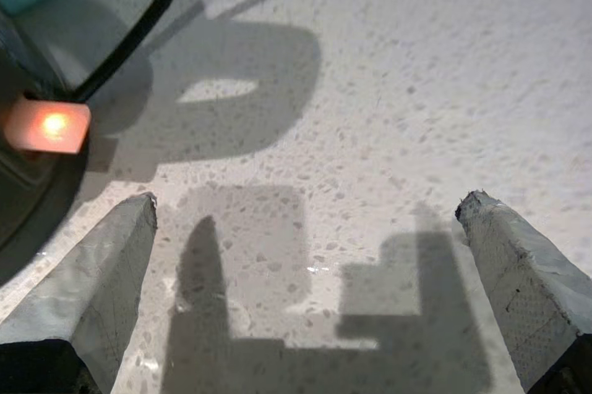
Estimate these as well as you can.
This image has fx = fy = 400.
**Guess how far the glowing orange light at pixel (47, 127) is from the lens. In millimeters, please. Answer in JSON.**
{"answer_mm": 132}

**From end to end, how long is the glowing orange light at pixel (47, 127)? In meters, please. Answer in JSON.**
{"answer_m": 0.026}

